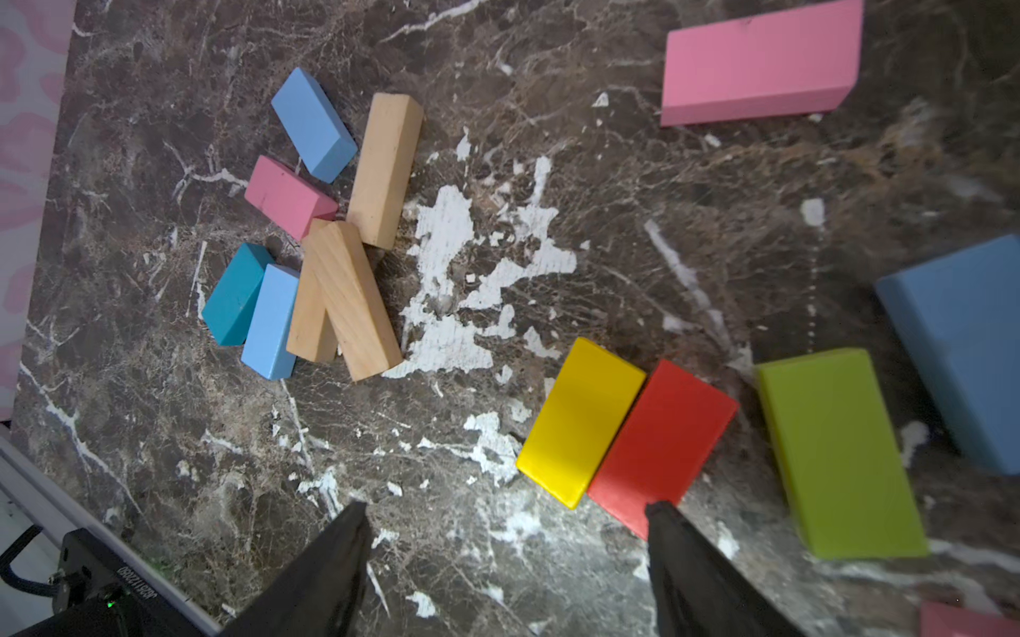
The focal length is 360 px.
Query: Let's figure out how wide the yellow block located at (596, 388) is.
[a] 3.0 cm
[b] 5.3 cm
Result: [a]
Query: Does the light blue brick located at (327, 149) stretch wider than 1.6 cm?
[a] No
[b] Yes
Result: [b]
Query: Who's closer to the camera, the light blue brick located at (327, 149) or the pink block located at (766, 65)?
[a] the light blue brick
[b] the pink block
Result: [b]
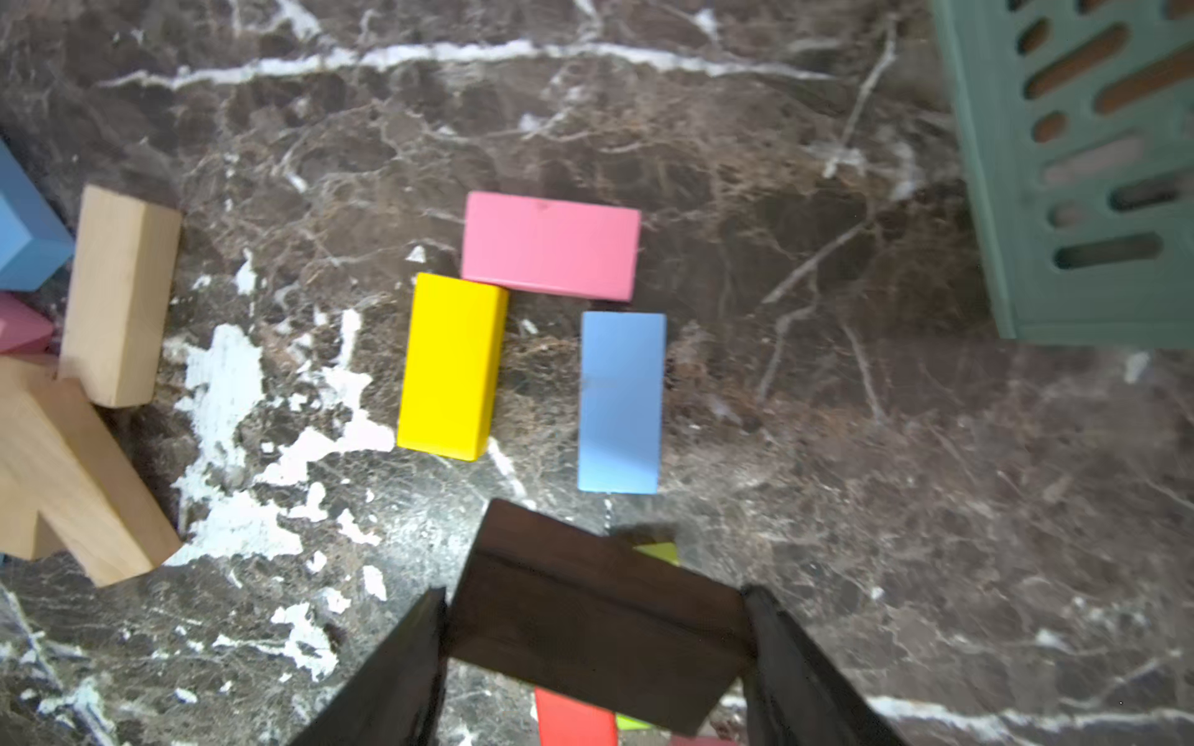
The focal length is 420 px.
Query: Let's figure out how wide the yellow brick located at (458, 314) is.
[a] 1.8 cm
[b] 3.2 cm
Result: [b]
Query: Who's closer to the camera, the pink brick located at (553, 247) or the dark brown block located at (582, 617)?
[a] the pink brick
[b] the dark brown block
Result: [b]
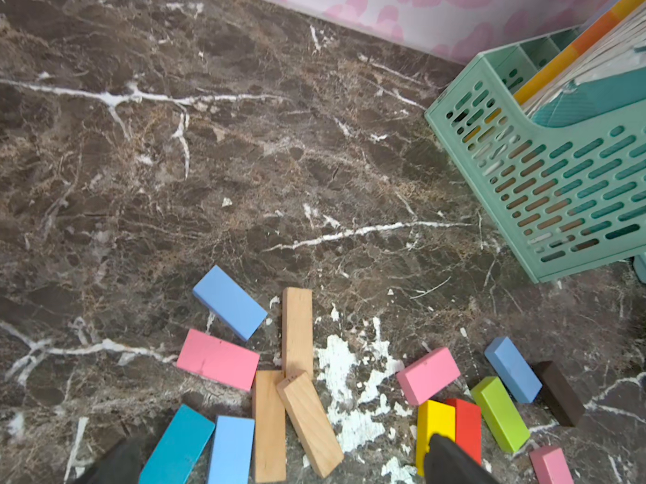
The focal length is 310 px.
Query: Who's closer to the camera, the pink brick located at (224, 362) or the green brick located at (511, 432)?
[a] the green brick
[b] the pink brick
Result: [b]
